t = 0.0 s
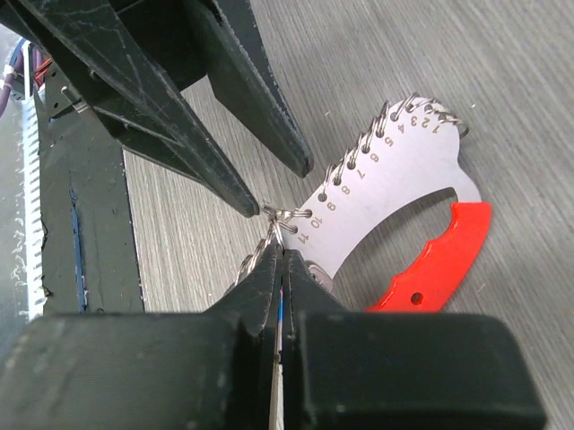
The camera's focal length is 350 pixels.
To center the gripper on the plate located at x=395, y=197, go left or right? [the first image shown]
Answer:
Right for the plate located at x=395, y=197.
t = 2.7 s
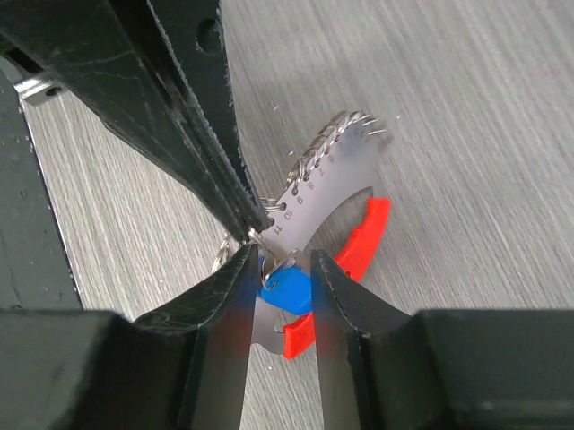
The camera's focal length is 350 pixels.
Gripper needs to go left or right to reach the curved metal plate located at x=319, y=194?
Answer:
Right, I think.
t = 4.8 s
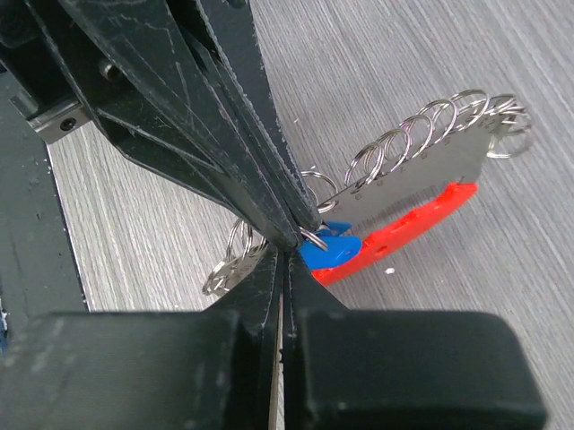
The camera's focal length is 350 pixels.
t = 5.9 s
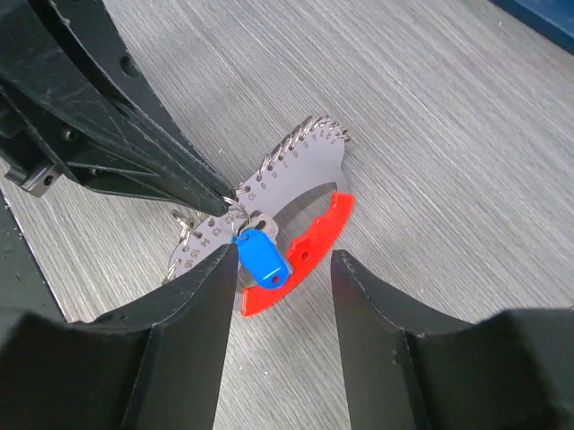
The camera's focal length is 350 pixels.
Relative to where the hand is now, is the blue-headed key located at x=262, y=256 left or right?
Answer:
The answer is left.
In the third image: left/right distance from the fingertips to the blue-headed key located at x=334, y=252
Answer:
Close to 0.021 metres to the right.
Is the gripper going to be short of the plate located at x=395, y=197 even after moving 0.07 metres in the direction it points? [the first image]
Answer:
no
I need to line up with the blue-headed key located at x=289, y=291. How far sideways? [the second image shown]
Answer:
Should be 0.004 metres to the right.
